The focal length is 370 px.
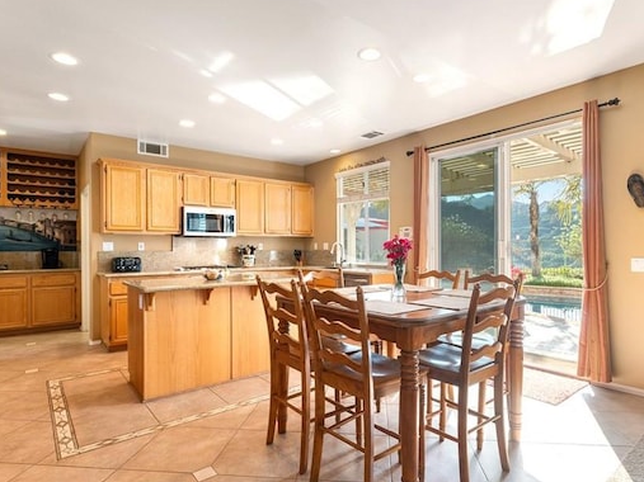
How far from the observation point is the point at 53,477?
79.9 inches

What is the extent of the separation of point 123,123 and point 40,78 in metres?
1.22

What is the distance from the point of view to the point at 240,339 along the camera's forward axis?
3.46 metres

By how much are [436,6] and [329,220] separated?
13.5 feet

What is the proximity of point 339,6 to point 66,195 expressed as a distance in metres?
5.52

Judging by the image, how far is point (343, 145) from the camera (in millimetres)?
5443

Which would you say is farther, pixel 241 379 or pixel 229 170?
pixel 229 170

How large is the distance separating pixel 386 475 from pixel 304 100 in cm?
328

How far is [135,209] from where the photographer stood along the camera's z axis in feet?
16.1

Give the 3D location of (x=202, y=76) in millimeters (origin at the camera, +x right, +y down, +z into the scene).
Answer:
(-1011, -1404, 3242)

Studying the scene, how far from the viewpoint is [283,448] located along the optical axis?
2.26 m

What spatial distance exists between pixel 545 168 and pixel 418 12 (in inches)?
90.2

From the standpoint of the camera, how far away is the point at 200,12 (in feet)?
7.72

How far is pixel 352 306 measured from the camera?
1659 mm

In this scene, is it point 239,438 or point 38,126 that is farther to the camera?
point 38,126

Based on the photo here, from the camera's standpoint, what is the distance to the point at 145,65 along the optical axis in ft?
10.0

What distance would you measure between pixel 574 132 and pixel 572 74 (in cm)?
60

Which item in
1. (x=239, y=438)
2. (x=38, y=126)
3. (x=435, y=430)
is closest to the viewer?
(x=435, y=430)

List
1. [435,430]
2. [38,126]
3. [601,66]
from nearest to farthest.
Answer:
[435,430]
[601,66]
[38,126]

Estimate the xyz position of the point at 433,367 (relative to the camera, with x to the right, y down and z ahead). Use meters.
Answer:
(0.61, 0.68, 1.95)

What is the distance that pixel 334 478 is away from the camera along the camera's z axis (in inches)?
76.5

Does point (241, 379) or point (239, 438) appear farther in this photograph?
point (241, 379)

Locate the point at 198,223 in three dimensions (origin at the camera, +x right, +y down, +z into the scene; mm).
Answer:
(-1730, -239, 5344)
